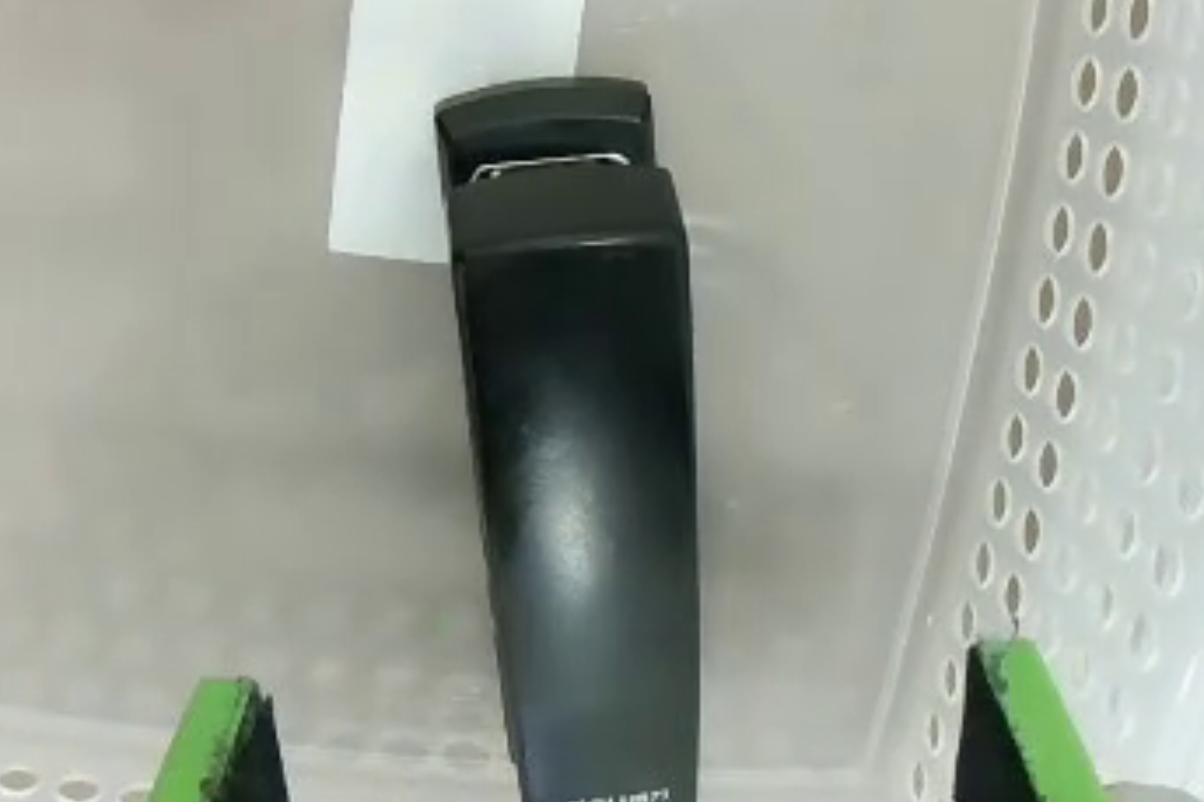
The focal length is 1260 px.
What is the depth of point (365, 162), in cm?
19.6
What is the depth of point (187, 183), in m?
0.194
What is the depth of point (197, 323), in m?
0.201
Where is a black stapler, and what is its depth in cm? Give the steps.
Location: (565, 471)
Edges: (477, 473), (693, 448)
Size in pixels = sqrt((693 - 477)^2 + (473 - 448)^2) = 217 px
Actual size: about 2.7 cm
Distance = focal length * actual size / size in pixels = 1260 * 2.7 / 217 = 15.7 cm
